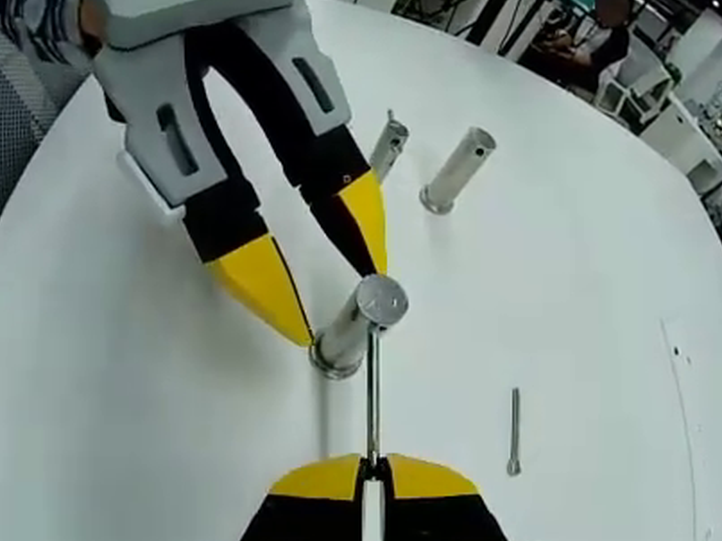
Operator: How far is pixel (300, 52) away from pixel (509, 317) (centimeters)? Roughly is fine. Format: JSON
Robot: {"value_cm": 20}
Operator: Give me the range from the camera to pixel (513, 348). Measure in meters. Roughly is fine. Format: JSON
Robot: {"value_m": 0.22}
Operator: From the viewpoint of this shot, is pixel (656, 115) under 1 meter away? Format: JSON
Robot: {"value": false}
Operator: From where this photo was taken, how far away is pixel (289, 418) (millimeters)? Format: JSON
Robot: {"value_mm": 160}
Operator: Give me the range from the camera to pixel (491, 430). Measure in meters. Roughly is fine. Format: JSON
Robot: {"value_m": 0.19}
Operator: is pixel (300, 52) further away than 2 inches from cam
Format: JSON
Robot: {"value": true}
